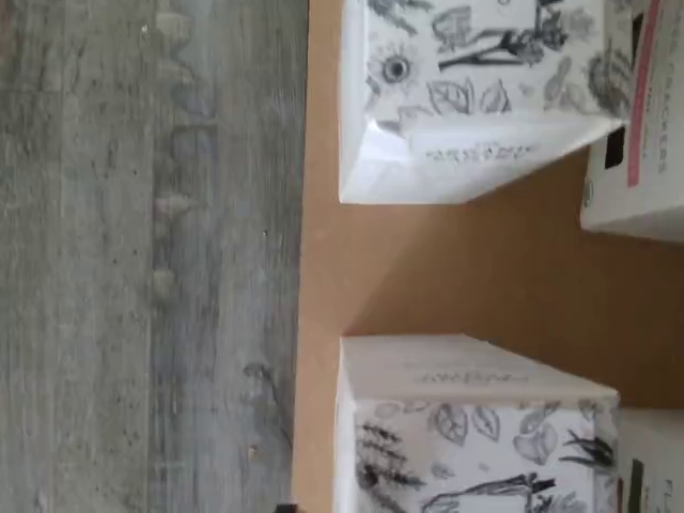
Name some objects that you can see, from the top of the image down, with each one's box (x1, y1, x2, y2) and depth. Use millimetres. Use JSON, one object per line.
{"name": "white box", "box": [339, 0, 632, 204], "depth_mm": 150}
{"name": "white box", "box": [581, 0, 684, 242], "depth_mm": 282}
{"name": "white box", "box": [333, 336, 619, 513], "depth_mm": 147}
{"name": "white box", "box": [619, 409, 684, 513], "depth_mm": 273}

